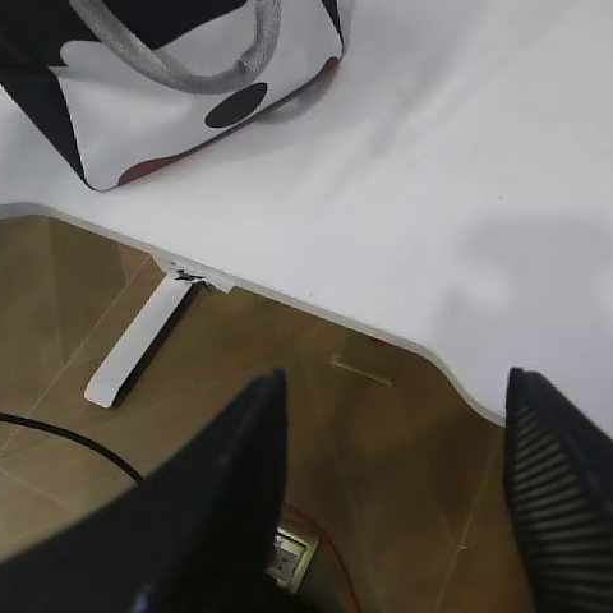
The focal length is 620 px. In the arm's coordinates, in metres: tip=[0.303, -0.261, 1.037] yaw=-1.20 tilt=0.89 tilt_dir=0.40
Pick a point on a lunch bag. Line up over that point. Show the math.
Lunch bag: at (116, 128)
Where the gripper would land: (407, 579)
Offset right in the image ~ -0.192 m
Offset up in the image ~ 0.262 m
Image right, in the arm's axes = (cos(yaw), sin(yaw)) = (cos(-1.20), sin(-1.20)) = (0.362, -0.932)
Image up, in the arm's axes = (-sin(yaw), cos(yaw)) = (0.932, 0.362)
Move = offset right * image right + offset up * image up = -0.192 * (0.362, -0.932) + 0.262 * (0.932, 0.362) = (0.175, 0.274) m
New position = tip + move = (0.303, -0.261) + (0.175, 0.274) = (0.478, 0.013) m
Distance to move = sqrt(0.175**2 + 0.274**2) = 0.325 m
Lined up to begin with (within 0.02 m)? 0.325 >= 0.02, so no
